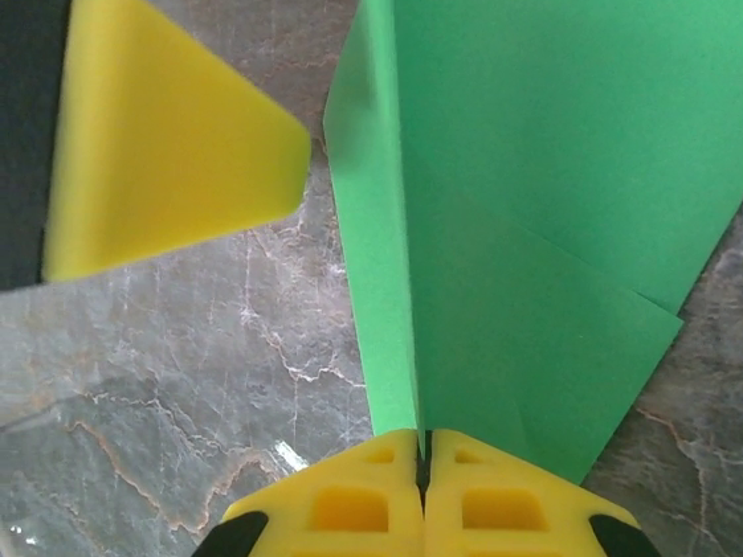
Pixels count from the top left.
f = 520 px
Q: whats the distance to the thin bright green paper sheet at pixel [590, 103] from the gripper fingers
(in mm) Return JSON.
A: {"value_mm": 69}
